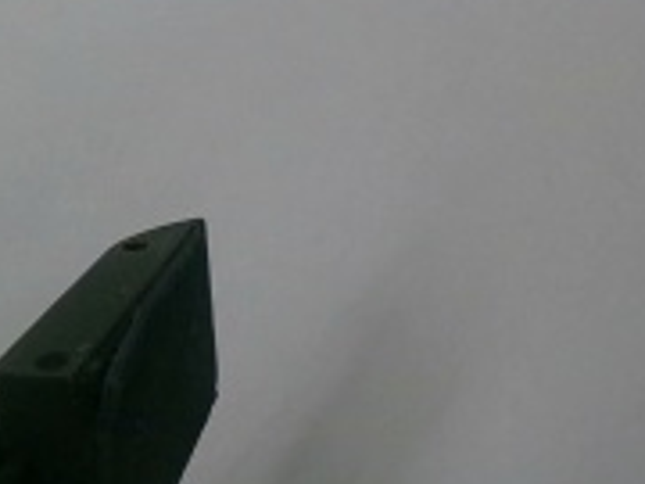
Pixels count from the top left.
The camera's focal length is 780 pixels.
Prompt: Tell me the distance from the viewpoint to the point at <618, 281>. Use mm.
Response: 178 millimeters

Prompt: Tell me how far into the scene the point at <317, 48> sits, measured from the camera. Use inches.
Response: 8.2 inches

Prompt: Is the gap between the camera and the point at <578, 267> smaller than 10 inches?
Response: Yes

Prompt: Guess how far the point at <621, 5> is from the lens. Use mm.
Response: 228 millimeters

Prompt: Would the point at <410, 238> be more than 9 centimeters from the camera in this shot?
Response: Yes

